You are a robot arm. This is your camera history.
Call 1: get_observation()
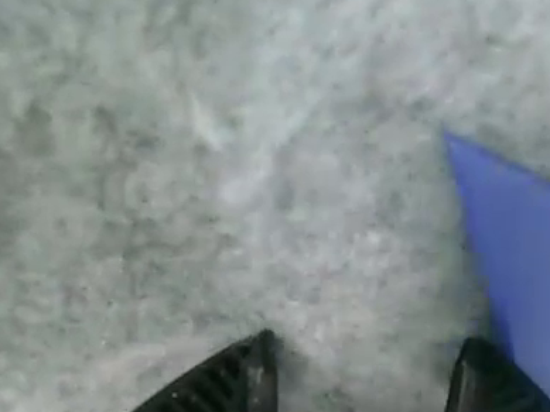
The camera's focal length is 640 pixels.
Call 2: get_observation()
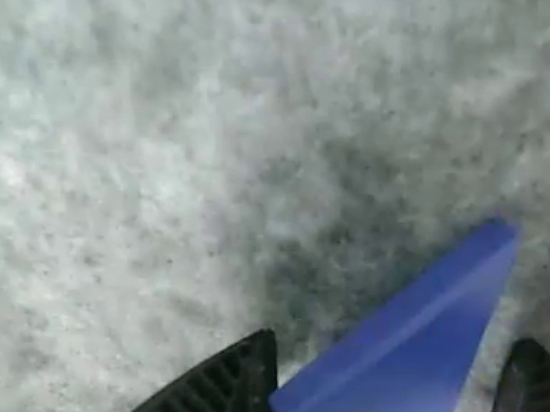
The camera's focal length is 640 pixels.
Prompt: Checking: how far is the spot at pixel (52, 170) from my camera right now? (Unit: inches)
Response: Somewhere near 4.8 inches.

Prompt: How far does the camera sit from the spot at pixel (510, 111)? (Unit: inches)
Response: It's roughly 4.1 inches from the lens.

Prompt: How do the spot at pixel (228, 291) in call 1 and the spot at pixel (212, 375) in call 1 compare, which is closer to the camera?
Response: That would be the spot at pixel (212, 375) in call 1.

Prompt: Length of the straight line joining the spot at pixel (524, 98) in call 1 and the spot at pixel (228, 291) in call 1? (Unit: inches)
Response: Straight line: 2.8 inches.

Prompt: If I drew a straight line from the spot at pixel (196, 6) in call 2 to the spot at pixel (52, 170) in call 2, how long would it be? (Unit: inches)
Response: roughly 1.6 inches

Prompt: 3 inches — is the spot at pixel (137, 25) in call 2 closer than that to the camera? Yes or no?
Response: No.

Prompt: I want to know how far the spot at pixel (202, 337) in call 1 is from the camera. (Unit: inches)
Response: It's 5.5 inches away.

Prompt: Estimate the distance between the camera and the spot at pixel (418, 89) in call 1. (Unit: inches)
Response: About 4.9 inches.

